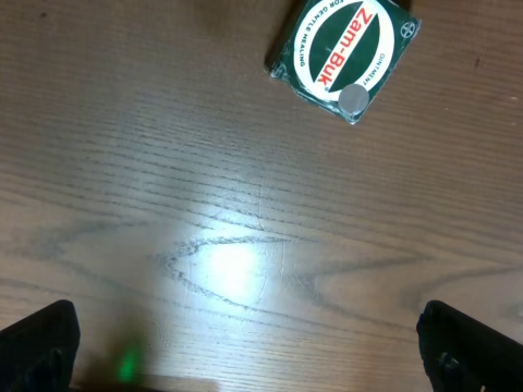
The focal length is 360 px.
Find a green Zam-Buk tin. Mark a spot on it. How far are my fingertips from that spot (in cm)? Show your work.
Where the fingertips would meet: pixel (242, 322), depth ≈ 9.5 cm
Green Zam-Buk tin: pixel (350, 36), depth ≈ 18.7 cm
Ahead = object depth − fingertip depth = 18.7 − 9.5 = 9.2 cm
Right of the fingertips ≈ 5.6 cm
Down from the fingertips ≈ -11.9 cm
Distance = √(ahead² + right² + down²) = √(9.2² + 5.6² + (-11.9)²) = 16.1 cm
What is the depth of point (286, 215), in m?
0.262
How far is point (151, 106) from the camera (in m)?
0.226
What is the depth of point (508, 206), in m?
0.264
